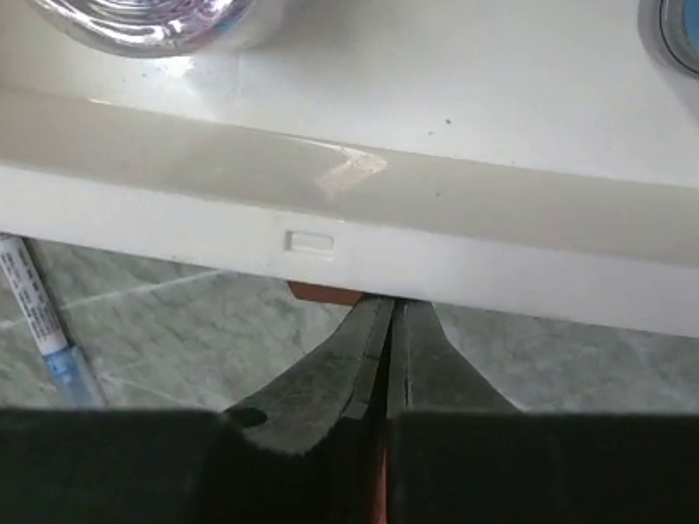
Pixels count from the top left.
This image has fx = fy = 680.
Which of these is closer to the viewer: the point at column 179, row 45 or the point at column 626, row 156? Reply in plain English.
The point at column 179, row 45, by the look of it.
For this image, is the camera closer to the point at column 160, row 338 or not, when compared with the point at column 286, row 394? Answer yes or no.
No
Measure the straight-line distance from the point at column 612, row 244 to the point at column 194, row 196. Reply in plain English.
Close to 0.083 metres.
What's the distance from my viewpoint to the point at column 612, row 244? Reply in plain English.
Approximately 0.130 metres.
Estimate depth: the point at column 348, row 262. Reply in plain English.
Estimated at 0.132 metres.
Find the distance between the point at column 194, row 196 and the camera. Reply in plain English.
Looks like 0.135 metres.
